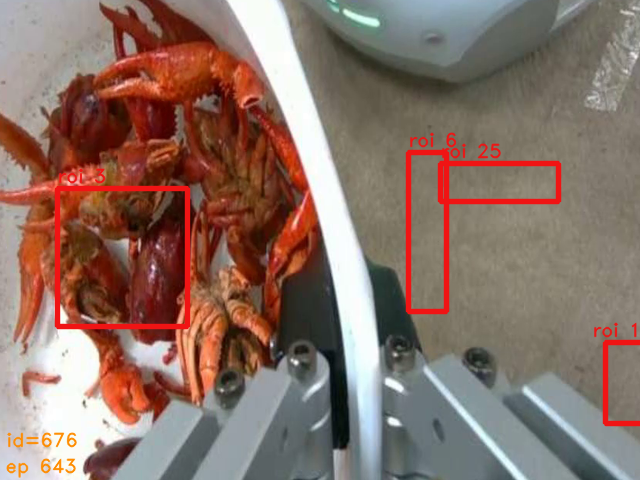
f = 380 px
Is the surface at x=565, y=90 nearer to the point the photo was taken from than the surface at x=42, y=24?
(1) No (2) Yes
1
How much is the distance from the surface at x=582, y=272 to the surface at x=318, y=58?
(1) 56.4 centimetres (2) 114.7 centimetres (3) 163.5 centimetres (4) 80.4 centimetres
1
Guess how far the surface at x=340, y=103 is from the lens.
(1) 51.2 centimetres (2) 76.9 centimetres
2
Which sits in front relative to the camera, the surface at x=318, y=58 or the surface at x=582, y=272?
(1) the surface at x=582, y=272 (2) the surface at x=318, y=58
1
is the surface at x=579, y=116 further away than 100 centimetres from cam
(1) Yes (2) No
2
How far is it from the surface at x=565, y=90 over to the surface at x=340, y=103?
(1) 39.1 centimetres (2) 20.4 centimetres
1
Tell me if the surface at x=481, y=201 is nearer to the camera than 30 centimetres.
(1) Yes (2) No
2
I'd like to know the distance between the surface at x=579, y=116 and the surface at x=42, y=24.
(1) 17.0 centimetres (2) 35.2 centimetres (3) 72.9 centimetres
3
